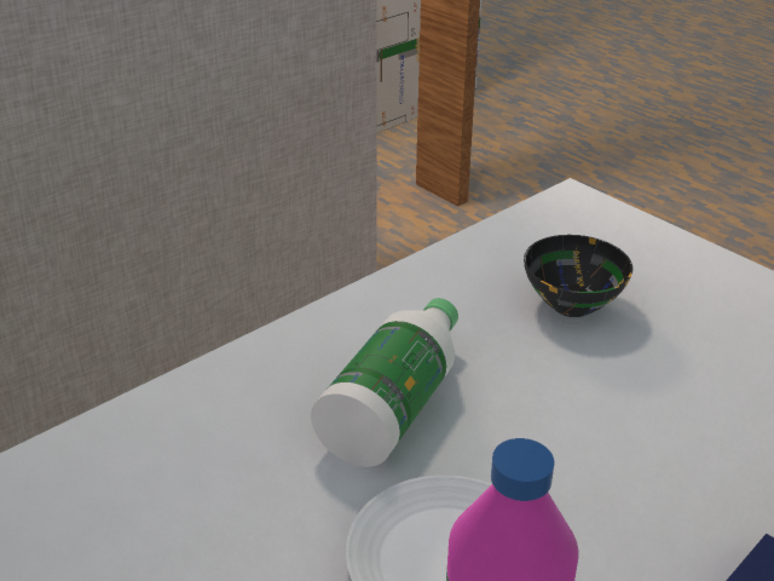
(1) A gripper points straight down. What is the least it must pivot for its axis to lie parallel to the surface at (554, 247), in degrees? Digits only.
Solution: 20
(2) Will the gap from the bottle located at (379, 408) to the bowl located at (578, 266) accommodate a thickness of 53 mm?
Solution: Yes
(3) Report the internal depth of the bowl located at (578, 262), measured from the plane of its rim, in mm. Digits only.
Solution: 41
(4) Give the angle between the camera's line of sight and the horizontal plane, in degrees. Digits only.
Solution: 34
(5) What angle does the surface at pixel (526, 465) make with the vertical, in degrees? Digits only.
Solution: 90
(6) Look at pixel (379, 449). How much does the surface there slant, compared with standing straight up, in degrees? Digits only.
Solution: 0
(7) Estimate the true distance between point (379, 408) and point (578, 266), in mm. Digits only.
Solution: 317
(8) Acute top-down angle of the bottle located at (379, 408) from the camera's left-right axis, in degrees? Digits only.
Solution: 63
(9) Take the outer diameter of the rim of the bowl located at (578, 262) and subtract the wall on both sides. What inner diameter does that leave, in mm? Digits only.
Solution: 95
